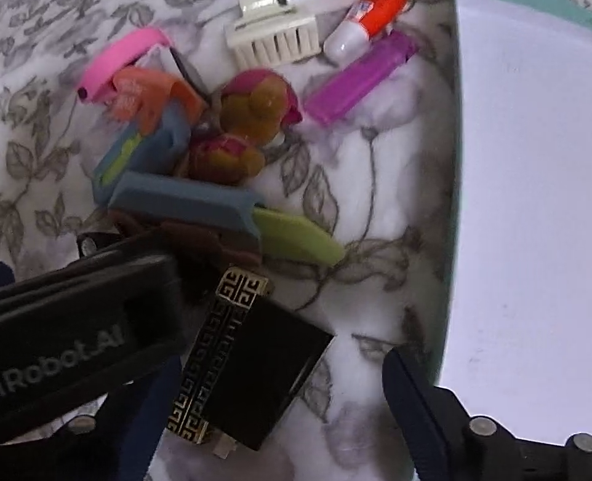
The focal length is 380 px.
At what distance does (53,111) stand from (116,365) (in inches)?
10.36

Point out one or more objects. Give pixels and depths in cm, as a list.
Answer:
- glue bottle [367, 20]: 19.0 cm
- teal tray [456, 162]: 15.8 cm
- purple lighter [361, 79]: 18.7 cm

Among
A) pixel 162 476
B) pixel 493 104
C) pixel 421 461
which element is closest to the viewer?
pixel 421 461

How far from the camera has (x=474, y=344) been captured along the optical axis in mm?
147

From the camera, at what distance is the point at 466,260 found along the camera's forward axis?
0.16 meters

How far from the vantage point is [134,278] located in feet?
0.21

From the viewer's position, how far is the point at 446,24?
0.665ft

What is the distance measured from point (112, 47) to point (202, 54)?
2.48 inches

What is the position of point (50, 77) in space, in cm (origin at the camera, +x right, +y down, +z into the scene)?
(-20.8, -14.2, 25.2)

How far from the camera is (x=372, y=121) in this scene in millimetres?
188

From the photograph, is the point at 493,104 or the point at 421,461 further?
the point at 493,104

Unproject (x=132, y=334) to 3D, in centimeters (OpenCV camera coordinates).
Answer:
(-3.0, 1.7, 6.4)

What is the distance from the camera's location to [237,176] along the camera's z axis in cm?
16.0

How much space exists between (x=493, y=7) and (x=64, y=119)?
309 mm

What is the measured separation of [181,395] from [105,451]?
0.285 ft

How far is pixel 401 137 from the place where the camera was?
7.21 inches

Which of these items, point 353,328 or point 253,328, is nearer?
point 253,328

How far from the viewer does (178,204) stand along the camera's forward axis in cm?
14.5
